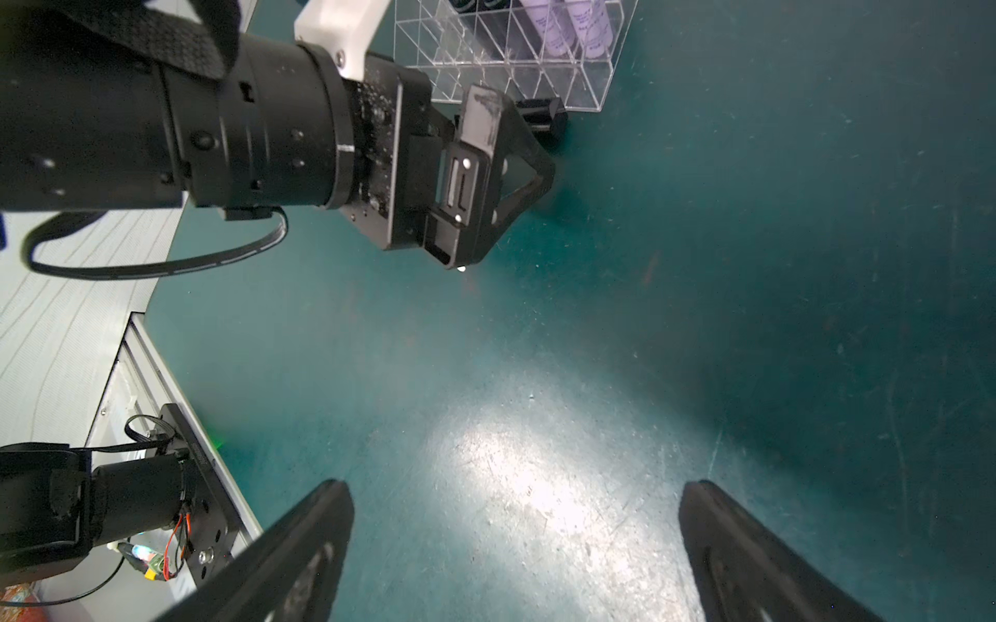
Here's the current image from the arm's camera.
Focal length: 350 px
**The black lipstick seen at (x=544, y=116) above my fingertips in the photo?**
Yes

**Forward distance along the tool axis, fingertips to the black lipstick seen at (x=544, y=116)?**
Roughly 17.0 cm

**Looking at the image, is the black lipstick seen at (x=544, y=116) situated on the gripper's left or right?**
Right

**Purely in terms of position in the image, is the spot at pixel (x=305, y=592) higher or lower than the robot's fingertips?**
Lower

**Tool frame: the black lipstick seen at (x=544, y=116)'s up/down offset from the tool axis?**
Up 8.8 cm

